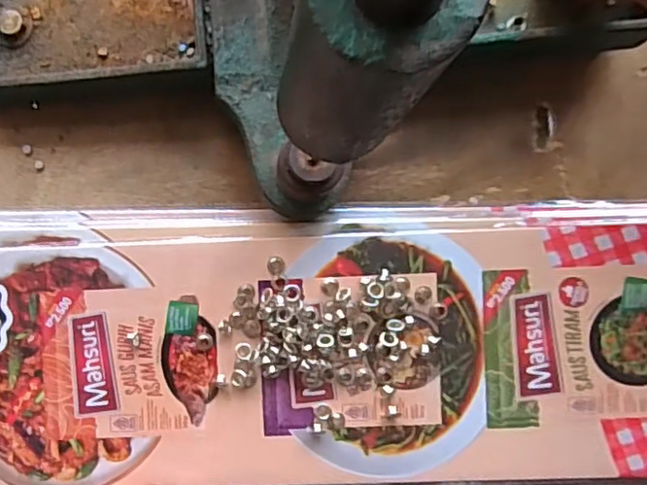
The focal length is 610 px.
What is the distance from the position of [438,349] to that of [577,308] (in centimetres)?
7.1

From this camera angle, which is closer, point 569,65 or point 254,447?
point 254,447

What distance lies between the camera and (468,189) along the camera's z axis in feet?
1.170

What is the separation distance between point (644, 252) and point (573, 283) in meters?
0.037

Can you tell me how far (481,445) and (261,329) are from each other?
0.125 metres

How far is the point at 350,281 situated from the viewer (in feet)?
1.032

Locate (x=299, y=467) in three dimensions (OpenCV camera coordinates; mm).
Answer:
(-13, 115, 306)

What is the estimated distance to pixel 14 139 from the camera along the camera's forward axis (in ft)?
1.044

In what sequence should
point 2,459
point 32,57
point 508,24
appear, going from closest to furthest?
point 2,459, point 32,57, point 508,24

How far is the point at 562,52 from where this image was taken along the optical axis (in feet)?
1.189

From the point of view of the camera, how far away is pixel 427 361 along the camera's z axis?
321 mm

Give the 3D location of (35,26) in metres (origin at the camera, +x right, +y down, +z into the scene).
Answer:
(-0.156, -0.116, 0.316)

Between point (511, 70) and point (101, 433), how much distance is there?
0.943 ft

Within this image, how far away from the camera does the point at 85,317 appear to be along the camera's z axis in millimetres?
293

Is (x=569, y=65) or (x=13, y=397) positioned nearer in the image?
(x=13, y=397)

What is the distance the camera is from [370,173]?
1.150 feet

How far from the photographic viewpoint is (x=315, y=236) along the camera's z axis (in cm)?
31.7

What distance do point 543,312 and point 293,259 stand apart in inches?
4.99

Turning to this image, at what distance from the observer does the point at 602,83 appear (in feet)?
1.230

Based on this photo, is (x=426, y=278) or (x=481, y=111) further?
(x=481, y=111)

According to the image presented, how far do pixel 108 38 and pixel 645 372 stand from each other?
0.324m

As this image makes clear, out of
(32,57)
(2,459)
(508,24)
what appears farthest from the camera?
(508,24)

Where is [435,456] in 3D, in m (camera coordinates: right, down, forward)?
(0.054, 0.110, 0.318)
